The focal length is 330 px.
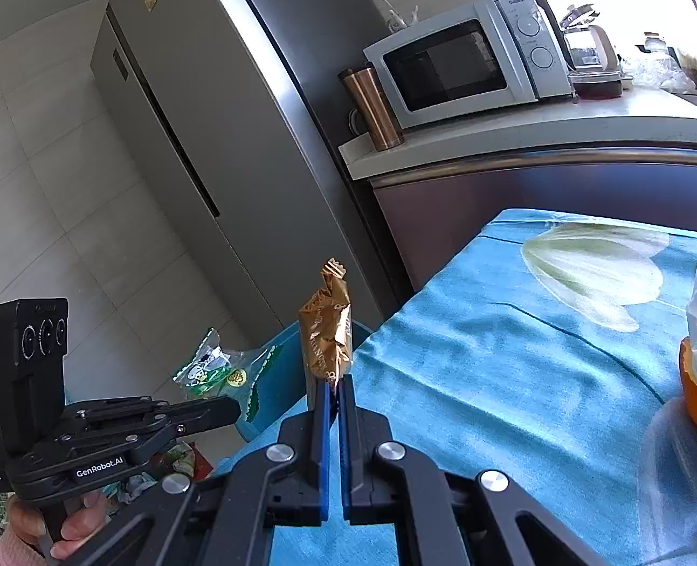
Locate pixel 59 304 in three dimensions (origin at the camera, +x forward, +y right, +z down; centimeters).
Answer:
(15.9, -19.3, 1.0)

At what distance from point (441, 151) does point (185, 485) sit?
0.629 m

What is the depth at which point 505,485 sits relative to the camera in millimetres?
61

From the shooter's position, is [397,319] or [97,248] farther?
[97,248]

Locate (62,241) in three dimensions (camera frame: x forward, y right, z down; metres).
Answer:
(0.967, -1.155, -0.198)

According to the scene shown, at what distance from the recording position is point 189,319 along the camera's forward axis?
139.0cm

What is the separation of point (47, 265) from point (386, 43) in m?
1.417

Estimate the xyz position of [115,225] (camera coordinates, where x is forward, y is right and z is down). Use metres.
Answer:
(1.140, -0.979, -0.265)

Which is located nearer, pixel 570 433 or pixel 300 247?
pixel 570 433

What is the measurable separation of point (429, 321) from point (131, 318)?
4.462 ft

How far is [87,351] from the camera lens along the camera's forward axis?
104.2 cm

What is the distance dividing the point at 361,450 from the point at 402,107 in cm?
84.6

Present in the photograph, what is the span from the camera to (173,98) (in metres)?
0.756

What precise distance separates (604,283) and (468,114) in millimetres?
628

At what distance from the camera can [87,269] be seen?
3.465 ft

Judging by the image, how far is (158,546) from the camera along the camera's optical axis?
0.040 meters

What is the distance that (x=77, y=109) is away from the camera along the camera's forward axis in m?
0.935

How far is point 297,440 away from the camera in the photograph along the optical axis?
84 millimetres

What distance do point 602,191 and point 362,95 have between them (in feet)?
1.666

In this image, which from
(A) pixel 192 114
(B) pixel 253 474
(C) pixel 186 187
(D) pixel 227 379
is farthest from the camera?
(C) pixel 186 187

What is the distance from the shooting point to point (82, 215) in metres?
1.026

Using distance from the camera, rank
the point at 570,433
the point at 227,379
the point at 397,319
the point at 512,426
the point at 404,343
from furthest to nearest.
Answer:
the point at 397,319 → the point at 404,343 → the point at 227,379 → the point at 512,426 → the point at 570,433

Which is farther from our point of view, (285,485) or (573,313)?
(573,313)
